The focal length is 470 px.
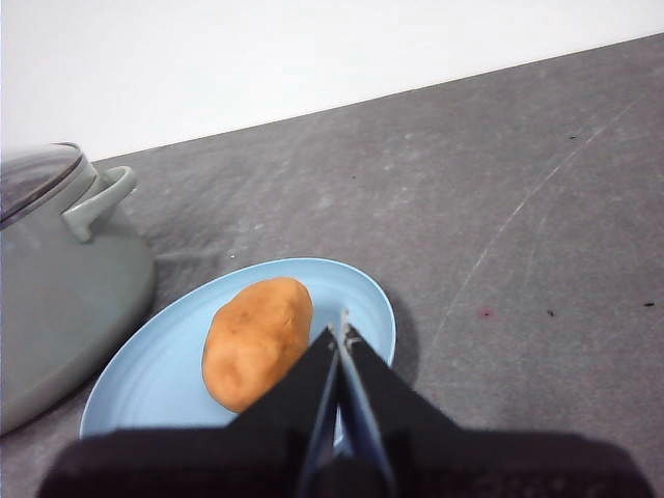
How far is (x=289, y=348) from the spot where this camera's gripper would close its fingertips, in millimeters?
136

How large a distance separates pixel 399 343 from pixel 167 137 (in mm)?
748

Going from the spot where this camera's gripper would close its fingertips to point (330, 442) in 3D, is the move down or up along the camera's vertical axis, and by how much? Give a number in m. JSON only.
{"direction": "down", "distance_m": 0.020}

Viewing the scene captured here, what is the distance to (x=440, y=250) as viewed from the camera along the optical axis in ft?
1.21

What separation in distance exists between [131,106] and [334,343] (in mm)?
893

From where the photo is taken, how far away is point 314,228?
18.00 inches

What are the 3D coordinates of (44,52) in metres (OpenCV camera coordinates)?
(-0.527, -0.348, 0.833)

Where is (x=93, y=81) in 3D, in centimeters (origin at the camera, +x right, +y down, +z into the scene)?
(-44.7, -30.2, 85.3)

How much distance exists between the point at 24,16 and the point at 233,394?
0.87 m

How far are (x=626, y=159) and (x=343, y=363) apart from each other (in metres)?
0.40

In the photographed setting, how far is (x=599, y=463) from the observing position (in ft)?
0.18

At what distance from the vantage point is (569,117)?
1.637 feet

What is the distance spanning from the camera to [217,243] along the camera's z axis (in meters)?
0.49

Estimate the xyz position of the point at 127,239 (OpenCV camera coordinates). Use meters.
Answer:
(-0.169, -0.007, 0.373)

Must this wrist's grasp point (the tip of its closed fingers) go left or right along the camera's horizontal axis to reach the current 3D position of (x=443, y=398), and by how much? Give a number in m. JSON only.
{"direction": "right", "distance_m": 0.057}

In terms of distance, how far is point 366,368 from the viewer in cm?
10.2

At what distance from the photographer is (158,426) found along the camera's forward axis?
28.9cm

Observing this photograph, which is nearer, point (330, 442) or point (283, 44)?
point (330, 442)

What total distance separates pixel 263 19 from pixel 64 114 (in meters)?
0.46

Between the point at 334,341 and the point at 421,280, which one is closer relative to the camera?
the point at 334,341

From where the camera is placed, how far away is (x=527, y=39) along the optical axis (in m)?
0.67

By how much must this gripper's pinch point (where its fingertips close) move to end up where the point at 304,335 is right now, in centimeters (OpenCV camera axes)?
(-2.2, 2.7, 14.9)

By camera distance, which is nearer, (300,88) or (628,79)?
(628,79)

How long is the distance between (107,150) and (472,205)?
79.9cm

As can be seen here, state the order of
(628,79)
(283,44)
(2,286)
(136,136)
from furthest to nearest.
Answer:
(136,136)
(283,44)
(628,79)
(2,286)

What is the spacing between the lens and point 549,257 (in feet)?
1.07

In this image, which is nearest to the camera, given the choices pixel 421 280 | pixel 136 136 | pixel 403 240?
pixel 421 280
